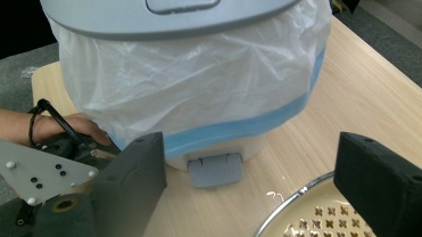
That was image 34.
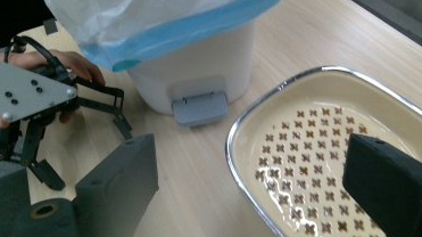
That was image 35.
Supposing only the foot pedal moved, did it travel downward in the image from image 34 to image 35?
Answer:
no
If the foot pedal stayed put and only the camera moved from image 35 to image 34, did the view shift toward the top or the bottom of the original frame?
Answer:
the top
